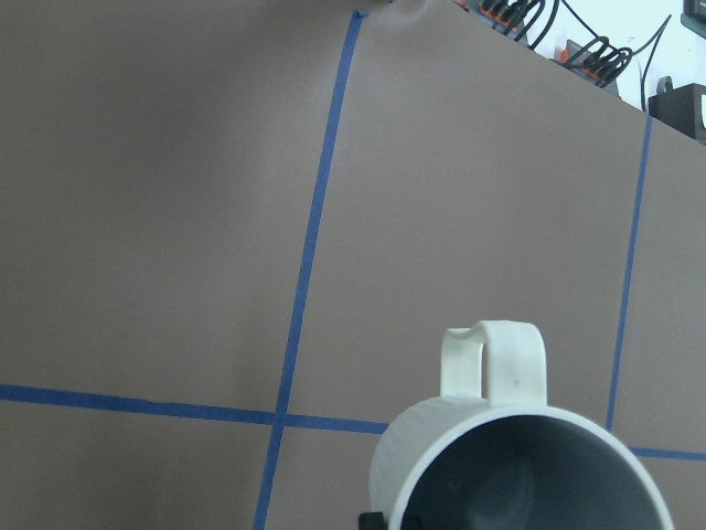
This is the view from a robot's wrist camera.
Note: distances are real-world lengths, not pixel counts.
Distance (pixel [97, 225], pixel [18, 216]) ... 0.047 meters
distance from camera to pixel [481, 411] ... 0.165 meters
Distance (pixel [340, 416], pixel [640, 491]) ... 0.285 meters
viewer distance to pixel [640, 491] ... 0.174 meters
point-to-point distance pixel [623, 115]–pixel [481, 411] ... 0.564 meters
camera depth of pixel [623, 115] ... 0.602 meters
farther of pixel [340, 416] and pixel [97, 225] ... pixel [340, 416]
